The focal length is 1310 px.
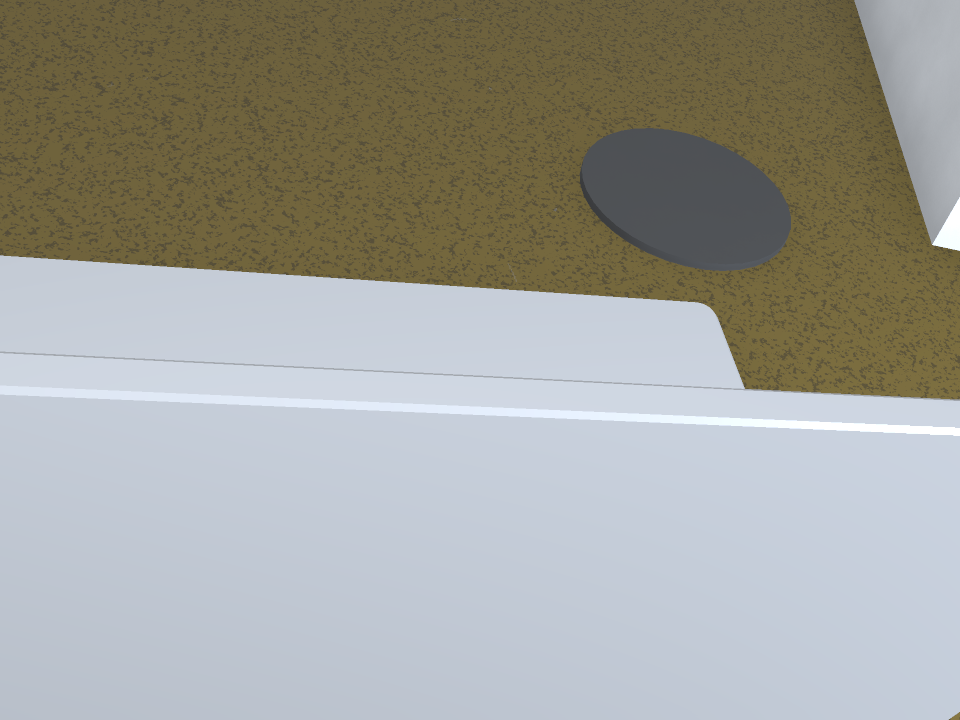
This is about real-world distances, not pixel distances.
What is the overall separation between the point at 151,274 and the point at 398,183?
13.6 centimetres

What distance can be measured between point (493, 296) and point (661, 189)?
0.14m

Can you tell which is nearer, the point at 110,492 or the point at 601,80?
the point at 110,492

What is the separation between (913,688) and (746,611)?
0.279ft

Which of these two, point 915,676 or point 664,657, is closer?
point 664,657

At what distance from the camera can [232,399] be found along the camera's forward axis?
0.21m

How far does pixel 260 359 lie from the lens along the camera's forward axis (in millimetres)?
472

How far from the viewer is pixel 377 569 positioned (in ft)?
0.86

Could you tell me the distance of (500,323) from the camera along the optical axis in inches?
20.22

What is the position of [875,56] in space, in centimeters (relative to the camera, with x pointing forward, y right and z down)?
(76.6, 23.1, -17.8)

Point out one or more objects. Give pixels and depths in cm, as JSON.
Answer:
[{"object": "coaster", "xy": [685, 199], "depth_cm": 61.6}]

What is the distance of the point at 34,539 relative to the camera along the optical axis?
0.24 metres

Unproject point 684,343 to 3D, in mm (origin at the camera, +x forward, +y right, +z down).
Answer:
(529, 83, -7)

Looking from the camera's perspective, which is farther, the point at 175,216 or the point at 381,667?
the point at 175,216

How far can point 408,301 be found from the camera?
1.678 ft

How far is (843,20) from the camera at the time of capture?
31.39 inches

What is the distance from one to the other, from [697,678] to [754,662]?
0.050ft

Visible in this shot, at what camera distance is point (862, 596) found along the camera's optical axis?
0.30 metres
